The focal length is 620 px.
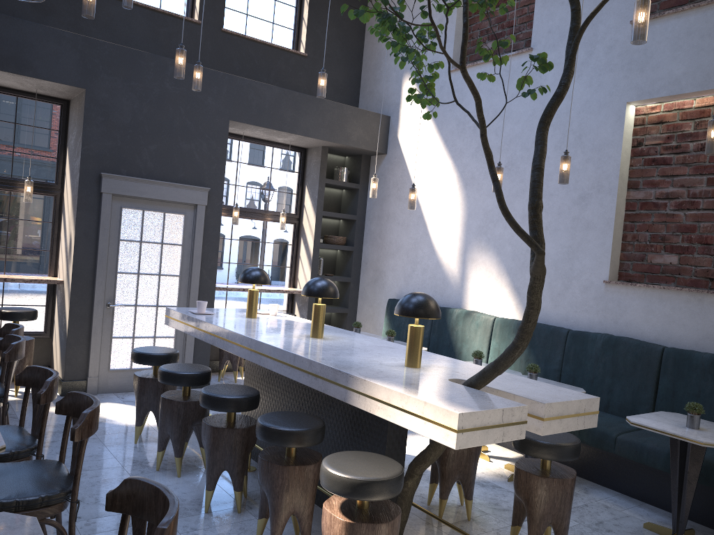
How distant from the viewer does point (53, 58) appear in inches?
228

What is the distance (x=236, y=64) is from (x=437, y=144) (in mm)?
2676

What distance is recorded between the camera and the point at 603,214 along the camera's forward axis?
5595 mm

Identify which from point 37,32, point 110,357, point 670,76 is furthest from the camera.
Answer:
point 110,357

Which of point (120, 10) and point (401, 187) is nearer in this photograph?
point (120, 10)

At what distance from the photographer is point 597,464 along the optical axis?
4916mm

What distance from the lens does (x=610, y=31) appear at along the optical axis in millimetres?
5638

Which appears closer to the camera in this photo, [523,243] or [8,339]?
[8,339]

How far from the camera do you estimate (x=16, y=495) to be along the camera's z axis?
8.52ft

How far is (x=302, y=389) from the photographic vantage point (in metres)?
4.23

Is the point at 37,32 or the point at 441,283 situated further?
the point at 441,283

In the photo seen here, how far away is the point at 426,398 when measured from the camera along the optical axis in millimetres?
2697

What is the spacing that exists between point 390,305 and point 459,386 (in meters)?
4.71

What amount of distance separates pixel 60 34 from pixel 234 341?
147 inches

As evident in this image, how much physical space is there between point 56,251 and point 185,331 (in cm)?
264

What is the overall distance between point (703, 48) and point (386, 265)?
4272mm

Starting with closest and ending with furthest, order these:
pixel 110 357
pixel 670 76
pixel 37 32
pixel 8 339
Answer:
pixel 8 339 → pixel 670 76 → pixel 37 32 → pixel 110 357

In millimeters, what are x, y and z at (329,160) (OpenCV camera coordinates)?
(-381, -1562, 8553)

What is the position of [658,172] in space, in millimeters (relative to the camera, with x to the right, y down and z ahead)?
(2614, -876, 5360)

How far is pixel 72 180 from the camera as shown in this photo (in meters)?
6.23

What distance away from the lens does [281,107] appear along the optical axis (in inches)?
284

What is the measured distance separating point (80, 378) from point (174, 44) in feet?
12.8

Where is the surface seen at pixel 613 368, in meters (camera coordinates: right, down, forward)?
(2.17, 0.81, 5.23)
